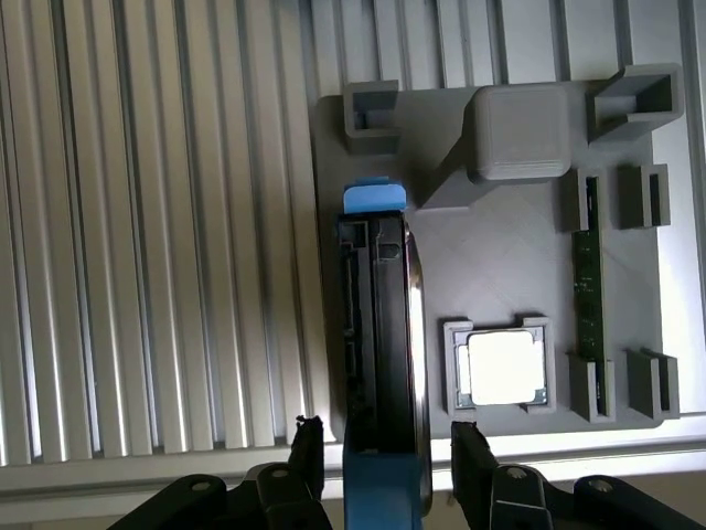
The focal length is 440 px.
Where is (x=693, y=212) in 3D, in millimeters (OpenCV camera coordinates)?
(211, -36, 265)

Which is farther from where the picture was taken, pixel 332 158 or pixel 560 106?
pixel 332 158

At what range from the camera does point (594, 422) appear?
0.796 ft

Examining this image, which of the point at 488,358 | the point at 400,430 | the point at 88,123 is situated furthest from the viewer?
the point at 88,123

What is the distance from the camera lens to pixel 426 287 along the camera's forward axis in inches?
10.42

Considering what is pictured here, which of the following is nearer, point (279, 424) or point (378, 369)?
point (378, 369)

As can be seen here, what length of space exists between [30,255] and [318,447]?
25.9 cm

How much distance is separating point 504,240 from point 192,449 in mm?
238

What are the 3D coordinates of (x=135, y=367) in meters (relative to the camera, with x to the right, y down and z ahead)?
(-0.140, 0.062, 0.277)

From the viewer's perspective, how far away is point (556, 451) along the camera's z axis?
0.27 m

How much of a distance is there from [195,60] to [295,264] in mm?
143

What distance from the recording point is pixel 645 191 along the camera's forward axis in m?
0.24

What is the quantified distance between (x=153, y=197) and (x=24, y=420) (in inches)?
6.63

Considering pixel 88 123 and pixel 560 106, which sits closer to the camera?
pixel 560 106

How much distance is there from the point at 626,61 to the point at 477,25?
9.4 cm

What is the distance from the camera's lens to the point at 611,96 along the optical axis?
0.25 meters

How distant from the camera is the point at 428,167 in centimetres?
26.5

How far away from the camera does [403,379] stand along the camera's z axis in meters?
0.12

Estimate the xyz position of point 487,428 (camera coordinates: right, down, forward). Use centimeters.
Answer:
(8.3, 9.8, 26.6)

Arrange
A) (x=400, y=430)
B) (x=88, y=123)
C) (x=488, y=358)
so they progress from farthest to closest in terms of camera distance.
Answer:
1. (x=88, y=123)
2. (x=488, y=358)
3. (x=400, y=430)

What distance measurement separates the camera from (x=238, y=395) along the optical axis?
276 millimetres

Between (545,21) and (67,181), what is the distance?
0.32 meters

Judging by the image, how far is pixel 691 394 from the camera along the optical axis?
26.8cm
